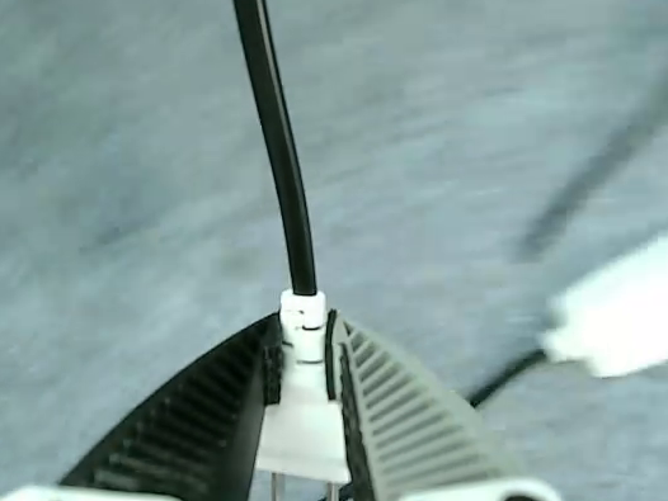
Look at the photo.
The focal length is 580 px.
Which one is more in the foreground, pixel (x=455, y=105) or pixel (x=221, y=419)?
Pixel (x=221, y=419)

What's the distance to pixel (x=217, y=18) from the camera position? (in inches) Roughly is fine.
About 6 inches

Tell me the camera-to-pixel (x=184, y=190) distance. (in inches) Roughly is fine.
About 7 inches

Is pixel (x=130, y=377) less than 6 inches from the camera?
No

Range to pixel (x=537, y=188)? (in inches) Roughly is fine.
About 7 inches

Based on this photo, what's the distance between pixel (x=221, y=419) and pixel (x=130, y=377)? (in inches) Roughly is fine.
About 5 inches

